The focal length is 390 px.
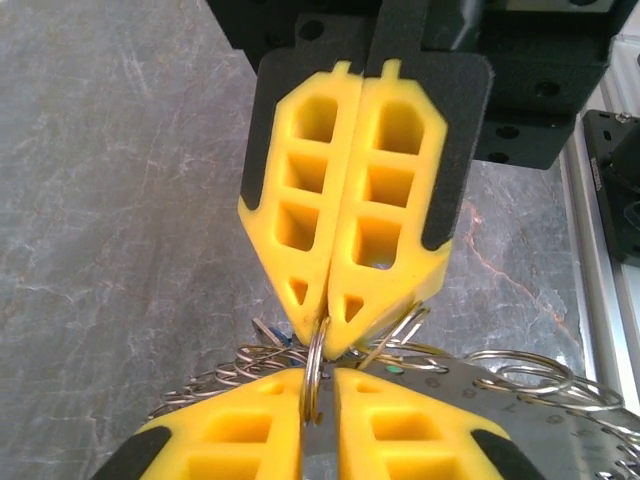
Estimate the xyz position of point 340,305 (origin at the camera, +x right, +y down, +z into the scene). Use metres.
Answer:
(0.006, 0.014, 0.087)

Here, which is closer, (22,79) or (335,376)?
(335,376)

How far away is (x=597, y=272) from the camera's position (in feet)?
0.99

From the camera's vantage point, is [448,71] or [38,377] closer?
[448,71]

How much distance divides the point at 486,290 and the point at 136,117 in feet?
1.17

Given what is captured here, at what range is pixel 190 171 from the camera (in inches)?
13.57

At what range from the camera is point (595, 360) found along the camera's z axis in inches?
10.20

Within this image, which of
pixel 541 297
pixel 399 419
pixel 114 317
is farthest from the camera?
pixel 541 297

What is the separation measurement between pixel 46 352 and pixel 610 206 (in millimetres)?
440

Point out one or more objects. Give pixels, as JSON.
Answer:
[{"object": "keyring", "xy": [315, 372]}]

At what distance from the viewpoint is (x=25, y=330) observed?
0.825 ft

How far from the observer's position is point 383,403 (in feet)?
0.24

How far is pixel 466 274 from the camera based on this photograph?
0.29m

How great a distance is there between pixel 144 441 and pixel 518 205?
35.0 centimetres

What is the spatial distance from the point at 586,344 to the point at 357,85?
27.3cm

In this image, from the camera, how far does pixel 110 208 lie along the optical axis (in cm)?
31.5

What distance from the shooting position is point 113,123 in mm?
379

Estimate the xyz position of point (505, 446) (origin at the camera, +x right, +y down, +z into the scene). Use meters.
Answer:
(0.029, 0.031, 0.059)
